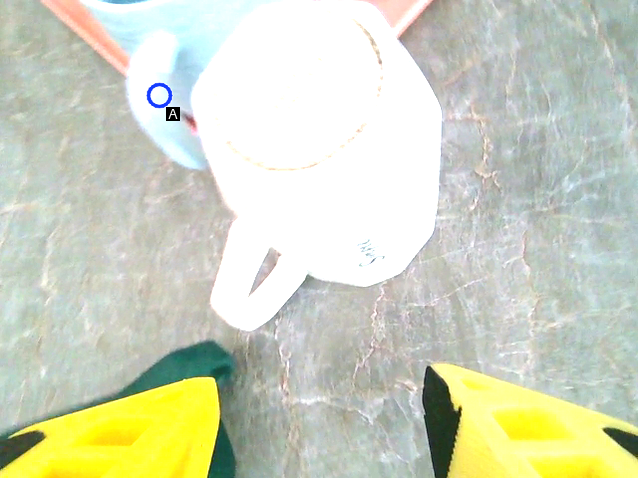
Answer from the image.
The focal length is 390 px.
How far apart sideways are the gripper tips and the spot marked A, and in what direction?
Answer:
0.065 m to the left
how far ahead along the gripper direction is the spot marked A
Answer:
~0.095 m
